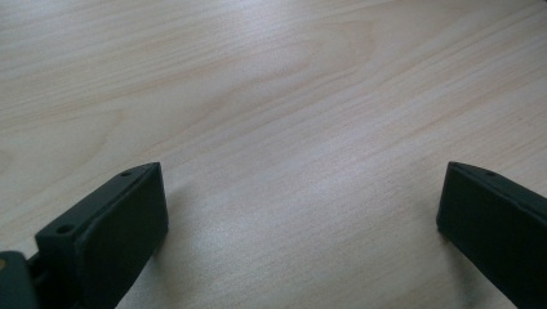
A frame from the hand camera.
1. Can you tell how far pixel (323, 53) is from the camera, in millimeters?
It's about 136 mm away.
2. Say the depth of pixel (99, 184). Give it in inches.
Somewhere near 4.2 in.
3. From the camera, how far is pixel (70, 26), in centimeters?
Roughly 14.4 cm.
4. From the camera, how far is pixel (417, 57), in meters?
Close to 0.136 m.
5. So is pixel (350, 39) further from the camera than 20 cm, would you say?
No.
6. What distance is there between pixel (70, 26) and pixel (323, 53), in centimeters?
About 13.1 cm apart.
